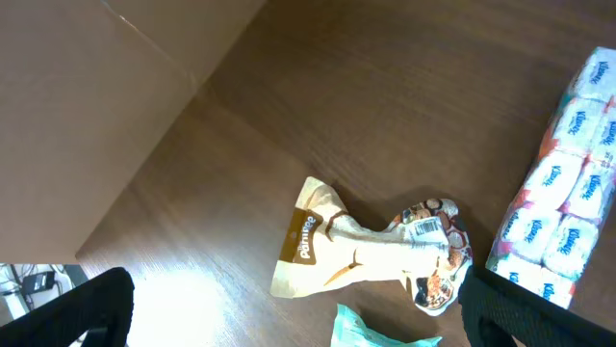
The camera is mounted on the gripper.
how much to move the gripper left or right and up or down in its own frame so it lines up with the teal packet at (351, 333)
Right: 4.7 centimetres; down: 22.9 centimetres.

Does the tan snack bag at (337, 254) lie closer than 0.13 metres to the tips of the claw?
No.

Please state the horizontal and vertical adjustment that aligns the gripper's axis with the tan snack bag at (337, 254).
Right: 3.4 centimetres; down: 16.9 centimetres.

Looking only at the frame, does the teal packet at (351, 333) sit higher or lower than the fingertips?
Lower.

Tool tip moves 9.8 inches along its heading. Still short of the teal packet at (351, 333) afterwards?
No.

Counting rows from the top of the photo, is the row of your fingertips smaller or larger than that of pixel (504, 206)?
Larger.

